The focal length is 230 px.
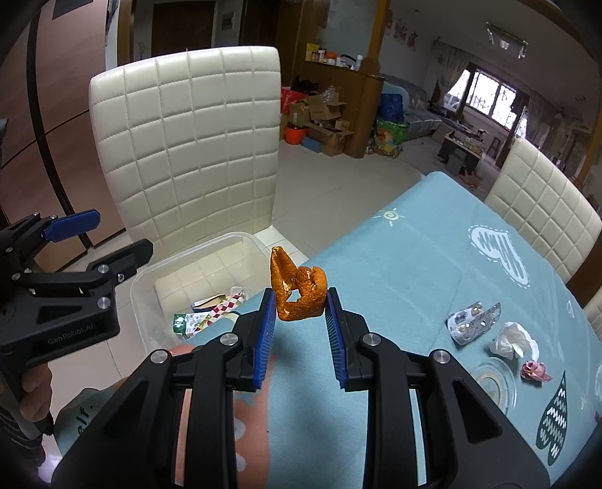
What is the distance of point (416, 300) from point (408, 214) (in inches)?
6.02

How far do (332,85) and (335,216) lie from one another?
4.571 feet

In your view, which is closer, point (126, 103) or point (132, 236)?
point (126, 103)

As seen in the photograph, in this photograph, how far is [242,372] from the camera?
0.063m

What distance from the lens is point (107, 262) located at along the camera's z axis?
0.098 meters

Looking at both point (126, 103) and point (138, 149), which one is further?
point (138, 149)

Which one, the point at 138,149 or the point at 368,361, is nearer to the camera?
the point at 368,361

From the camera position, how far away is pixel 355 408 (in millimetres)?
141

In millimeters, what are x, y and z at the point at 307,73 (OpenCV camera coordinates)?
(79, -1742, 1956)

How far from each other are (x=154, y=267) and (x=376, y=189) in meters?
1.775

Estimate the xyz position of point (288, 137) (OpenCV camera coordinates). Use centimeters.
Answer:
(-12.0, -104.8, 216.8)

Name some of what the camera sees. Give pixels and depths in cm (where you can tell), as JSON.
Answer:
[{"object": "white tissue", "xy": [512, 339]}, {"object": "bin", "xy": [241, 235], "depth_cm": 44.9}, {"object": "pink wrapper", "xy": [534, 371]}, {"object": "curled orange peel", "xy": [301, 286], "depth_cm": 11.6}, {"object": "teal tablecloth", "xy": [414, 263], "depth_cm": 25.4}, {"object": "foil blister pack", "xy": [474, 322], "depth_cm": 17.4}]

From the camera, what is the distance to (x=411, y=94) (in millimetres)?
3356

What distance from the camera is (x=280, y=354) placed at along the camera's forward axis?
0.168 metres

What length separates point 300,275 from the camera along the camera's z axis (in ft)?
0.387

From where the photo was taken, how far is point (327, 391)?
150 millimetres

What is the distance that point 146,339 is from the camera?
0.881 feet

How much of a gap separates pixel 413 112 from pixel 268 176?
12.086ft
